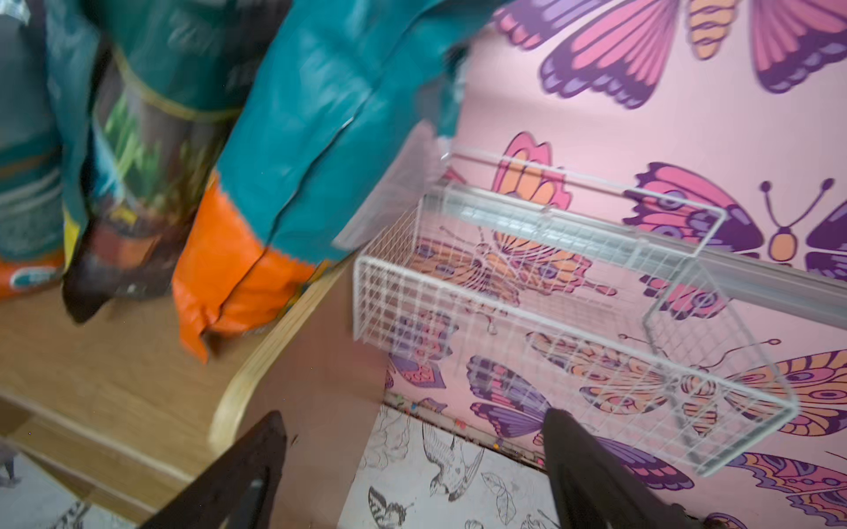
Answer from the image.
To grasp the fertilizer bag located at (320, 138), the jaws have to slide left.
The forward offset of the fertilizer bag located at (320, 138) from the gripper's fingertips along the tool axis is 7 centimetres.
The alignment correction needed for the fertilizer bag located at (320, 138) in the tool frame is 4 centimetres to the left and 7 centimetres up.
